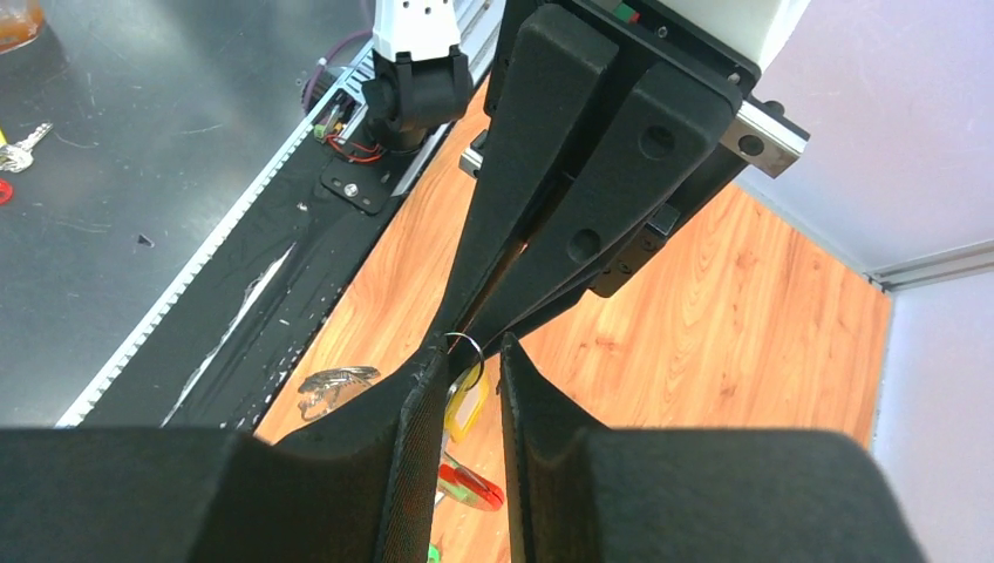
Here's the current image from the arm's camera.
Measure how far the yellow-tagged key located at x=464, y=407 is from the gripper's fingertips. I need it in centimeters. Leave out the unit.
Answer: 2.6
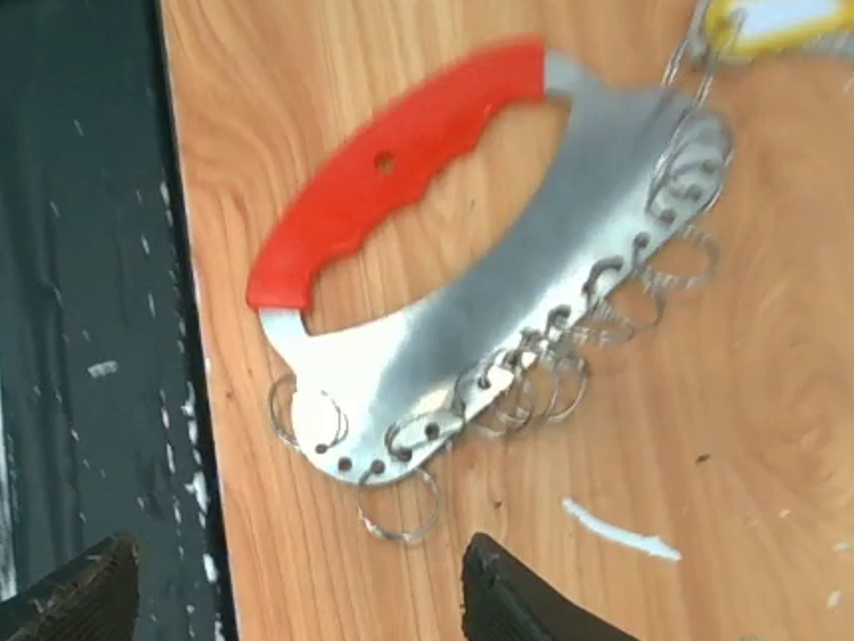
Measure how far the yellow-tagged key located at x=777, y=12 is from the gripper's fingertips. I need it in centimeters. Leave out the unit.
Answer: 22.1
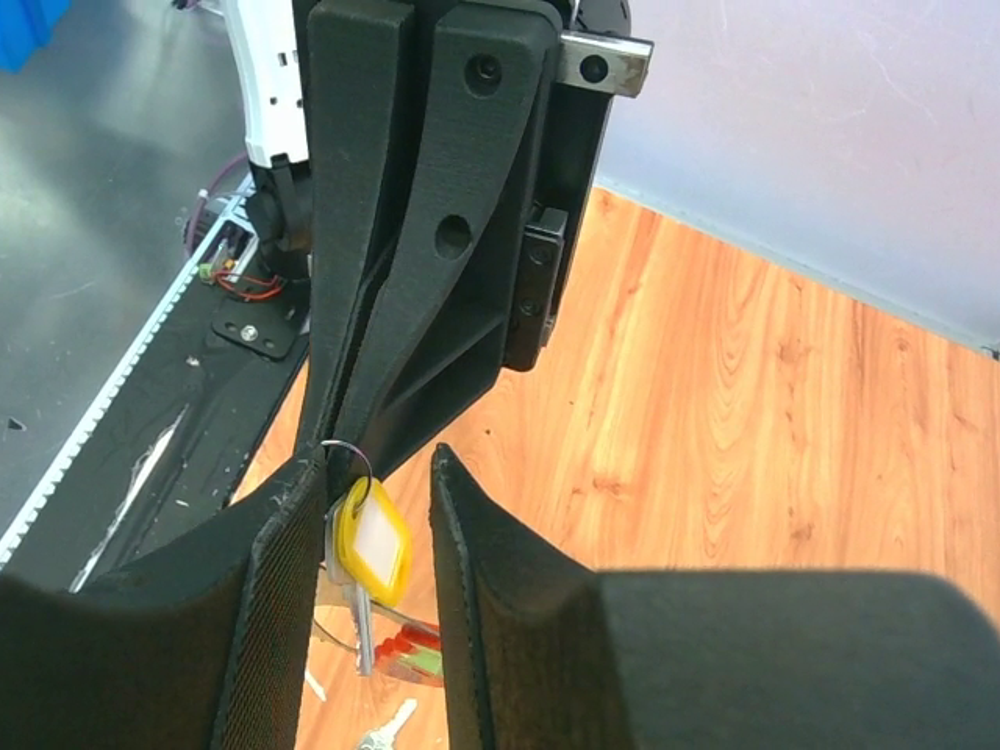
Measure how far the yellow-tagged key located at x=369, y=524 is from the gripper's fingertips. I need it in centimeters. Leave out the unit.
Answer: 1.7
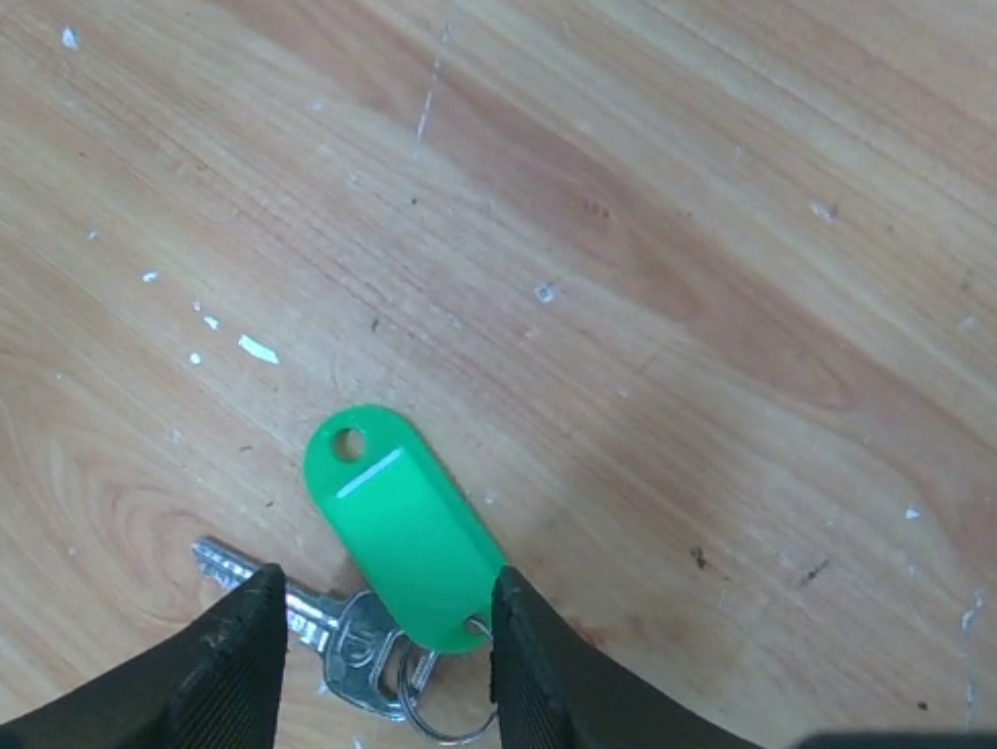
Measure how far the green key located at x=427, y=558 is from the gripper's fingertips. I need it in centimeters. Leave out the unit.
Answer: 1.1
